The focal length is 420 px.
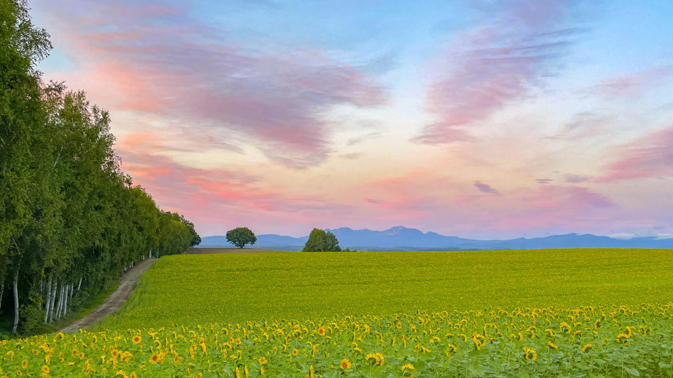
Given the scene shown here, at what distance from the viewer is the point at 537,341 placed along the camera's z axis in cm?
827

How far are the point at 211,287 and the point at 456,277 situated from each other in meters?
27.2

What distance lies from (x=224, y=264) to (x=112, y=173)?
2659cm

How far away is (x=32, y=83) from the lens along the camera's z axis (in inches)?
838

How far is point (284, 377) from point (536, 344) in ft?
15.9

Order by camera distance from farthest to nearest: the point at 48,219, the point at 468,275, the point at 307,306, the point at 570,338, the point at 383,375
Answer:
the point at 468,275, the point at 307,306, the point at 48,219, the point at 570,338, the point at 383,375

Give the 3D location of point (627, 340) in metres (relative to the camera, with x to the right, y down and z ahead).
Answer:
(5.09, 2.66, 7.29)

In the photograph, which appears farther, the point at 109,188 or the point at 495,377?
the point at 109,188

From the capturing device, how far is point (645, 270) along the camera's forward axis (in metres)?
51.6

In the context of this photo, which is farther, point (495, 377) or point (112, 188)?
point (112, 188)

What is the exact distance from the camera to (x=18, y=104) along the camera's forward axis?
19125 millimetres

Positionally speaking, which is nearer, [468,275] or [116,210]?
[116,210]

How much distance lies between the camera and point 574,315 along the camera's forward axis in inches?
525

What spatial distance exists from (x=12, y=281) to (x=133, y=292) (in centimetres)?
1879

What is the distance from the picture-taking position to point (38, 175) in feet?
70.6

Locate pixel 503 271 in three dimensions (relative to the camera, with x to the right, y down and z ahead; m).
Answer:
(20.87, 10.29, 51.97)

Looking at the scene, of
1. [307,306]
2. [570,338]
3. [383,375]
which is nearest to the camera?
[383,375]

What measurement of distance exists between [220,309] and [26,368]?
28.0m

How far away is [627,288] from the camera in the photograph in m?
37.8

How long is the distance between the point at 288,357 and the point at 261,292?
35.5 meters

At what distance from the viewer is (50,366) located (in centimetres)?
777

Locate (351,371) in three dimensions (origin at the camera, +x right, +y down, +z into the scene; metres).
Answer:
(0.21, 2.59, 5.91)

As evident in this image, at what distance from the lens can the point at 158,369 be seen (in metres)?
6.84
